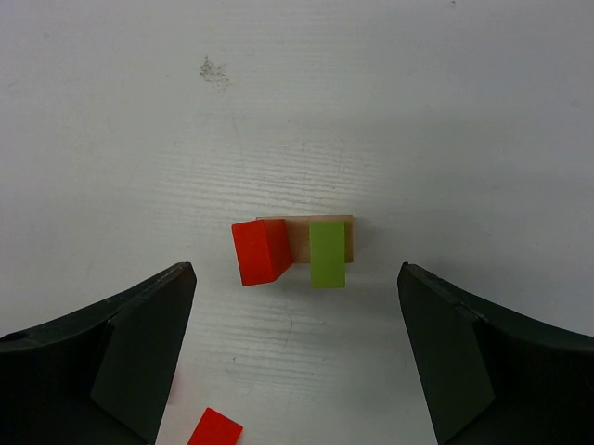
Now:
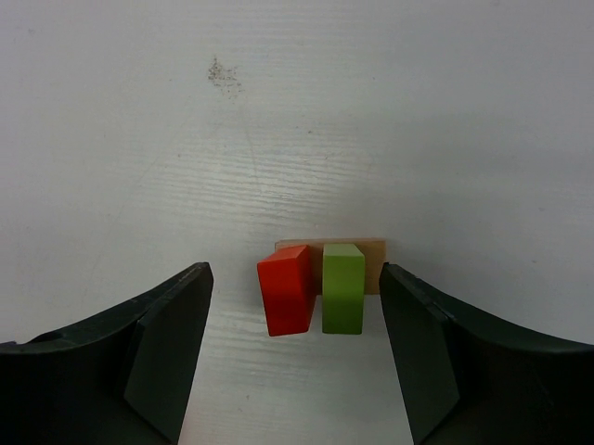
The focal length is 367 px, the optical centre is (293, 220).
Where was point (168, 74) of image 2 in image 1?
[165, 71]
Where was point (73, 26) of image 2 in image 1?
[82, 29]
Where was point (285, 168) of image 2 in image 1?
[267, 153]
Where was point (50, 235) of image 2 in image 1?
[59, 215]
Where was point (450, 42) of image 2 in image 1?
[412, 41]
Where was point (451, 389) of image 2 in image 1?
on the gripper
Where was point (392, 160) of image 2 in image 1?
[361, 145]
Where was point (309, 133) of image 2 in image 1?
[288, 121]
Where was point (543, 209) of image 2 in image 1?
[496, 188]
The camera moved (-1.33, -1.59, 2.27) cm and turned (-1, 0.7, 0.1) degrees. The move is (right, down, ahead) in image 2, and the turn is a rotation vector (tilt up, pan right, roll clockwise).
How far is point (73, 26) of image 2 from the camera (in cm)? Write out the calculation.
In image 1: (82, 29)
Lens distortion: small
Without the rotation = (82, 29) rotated by (1, -0.7, -0.1) degrees = (74, 20)
Disparity in y = 20 - 26 = -6 px, too small to triangulate
Depth: about 19.9 cm
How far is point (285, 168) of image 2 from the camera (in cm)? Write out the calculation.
In image 1: (267, 153)
Lens distortion: small
Without the rotation = (267, 153) rotated by (1, -0.7, -0.1) degrees = (262, 146)
Disparity in x = 262 - 285 = -23 px
Pixels from centre = 262 - 293 = -31 px
Depth = (focal length * move right - pixels from centre * move ahead) / disparity = (367 * (-1.33) - (-31) * 2.27) / (-23) = (-488.11 - (-70.37)) / (-23) = -417.74 / (-23) = 18.2 cm
